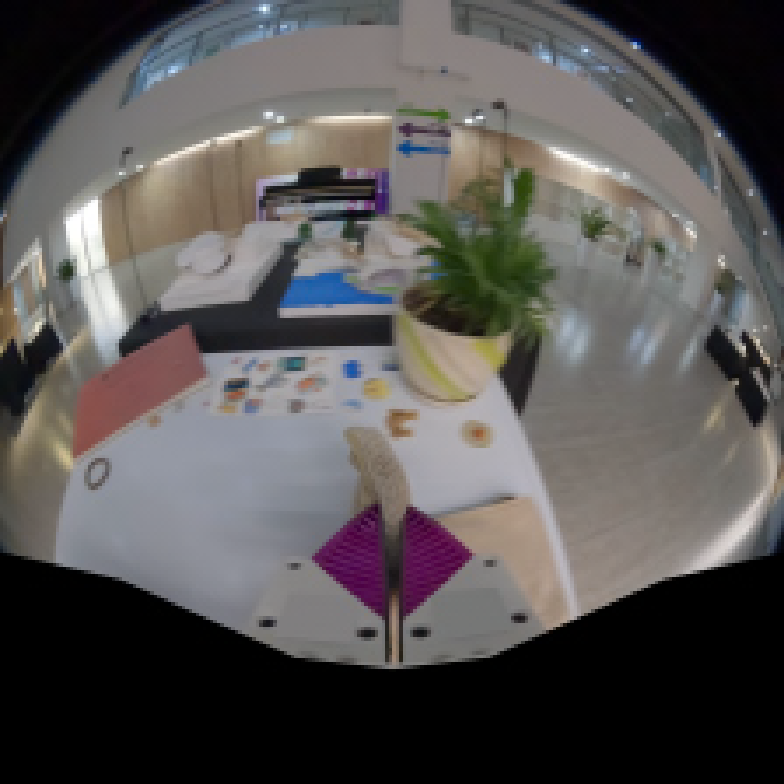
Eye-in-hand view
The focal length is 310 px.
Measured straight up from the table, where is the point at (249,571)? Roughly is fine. About 0 centimeters.
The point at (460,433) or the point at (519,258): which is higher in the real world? The point at (519,258).
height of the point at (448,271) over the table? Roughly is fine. About 21 centimeters.
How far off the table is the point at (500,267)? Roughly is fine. About 23 centimeters.
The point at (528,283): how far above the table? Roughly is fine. About 22 centimeters.
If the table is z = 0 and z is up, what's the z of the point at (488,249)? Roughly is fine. About 25 centimeters.
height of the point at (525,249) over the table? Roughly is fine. About 26 centimeters.
